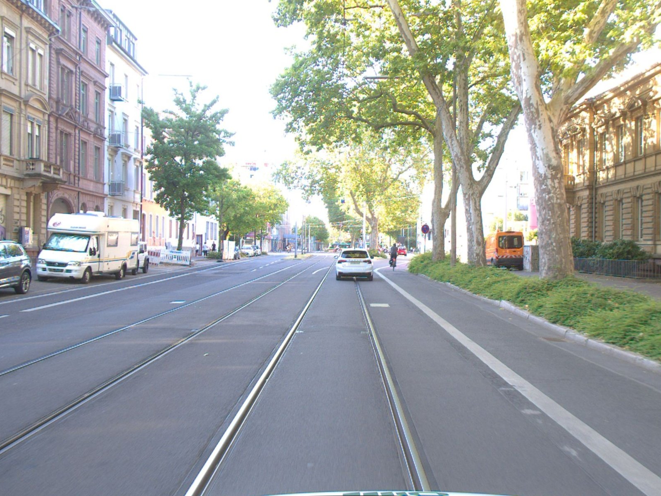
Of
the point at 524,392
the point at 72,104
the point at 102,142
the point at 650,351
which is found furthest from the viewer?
the point at 102,142

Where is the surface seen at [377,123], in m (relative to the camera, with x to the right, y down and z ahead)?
(2.91, -7.28, 40.79)

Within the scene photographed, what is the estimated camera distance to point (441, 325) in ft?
42.8

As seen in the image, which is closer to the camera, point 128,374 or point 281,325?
point 128,374

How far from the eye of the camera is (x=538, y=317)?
14.4 meters

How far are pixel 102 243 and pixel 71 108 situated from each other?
51.5ft

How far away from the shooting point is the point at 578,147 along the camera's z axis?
43.8m

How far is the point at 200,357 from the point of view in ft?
29.6

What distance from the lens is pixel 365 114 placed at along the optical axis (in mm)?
41482

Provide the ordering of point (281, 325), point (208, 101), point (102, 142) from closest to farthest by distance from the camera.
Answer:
point (281, 325)
point (102, 142)
point (208, 101)

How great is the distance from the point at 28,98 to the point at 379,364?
107 ft

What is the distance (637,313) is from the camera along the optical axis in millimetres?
10517

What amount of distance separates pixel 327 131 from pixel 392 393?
1390 inches

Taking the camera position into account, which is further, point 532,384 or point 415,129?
point 415,129

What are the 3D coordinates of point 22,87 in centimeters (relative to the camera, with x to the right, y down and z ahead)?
(-1587, -789, 3513)

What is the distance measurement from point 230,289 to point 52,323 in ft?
31.5

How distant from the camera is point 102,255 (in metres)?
29.5

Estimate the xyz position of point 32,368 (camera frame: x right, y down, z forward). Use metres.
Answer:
(-3.63, 1.39, 8.30)

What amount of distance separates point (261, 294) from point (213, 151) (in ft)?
104

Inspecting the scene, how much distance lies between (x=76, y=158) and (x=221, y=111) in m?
12.5

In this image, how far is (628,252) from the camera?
33489 millimetres

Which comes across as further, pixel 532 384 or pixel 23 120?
pixel 23 120

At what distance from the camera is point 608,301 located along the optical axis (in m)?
12.7
